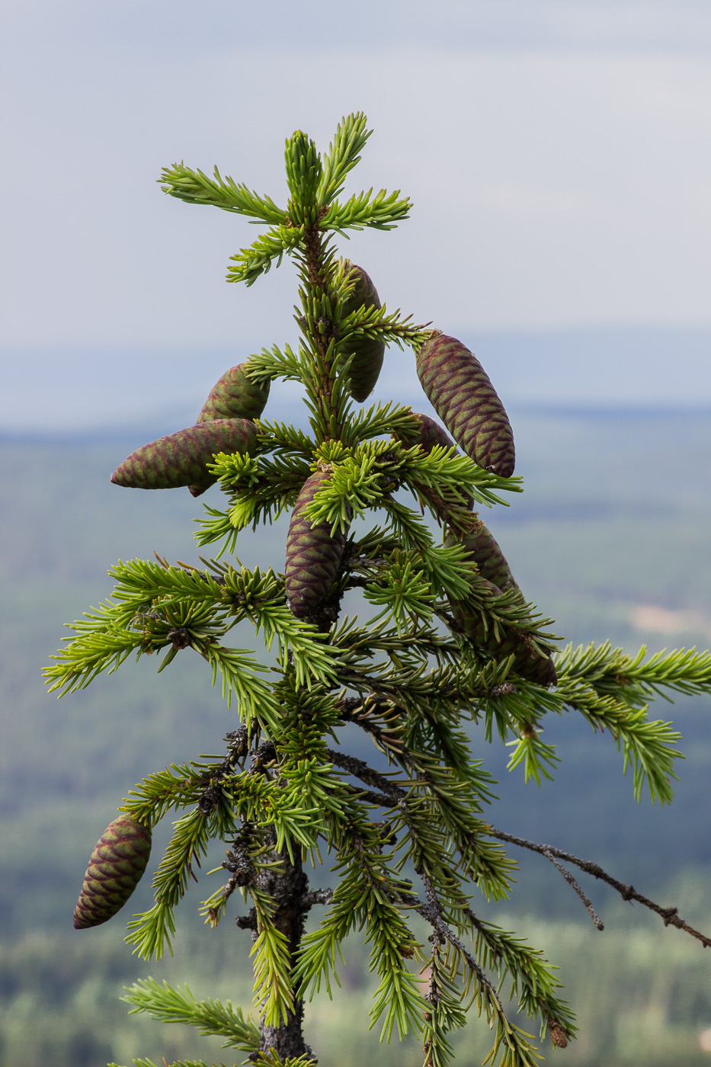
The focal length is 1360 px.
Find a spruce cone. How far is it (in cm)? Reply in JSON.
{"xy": [311, 554], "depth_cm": 66.1}
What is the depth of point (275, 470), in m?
0.73
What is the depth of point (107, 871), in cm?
70.0
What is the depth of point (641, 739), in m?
0.80
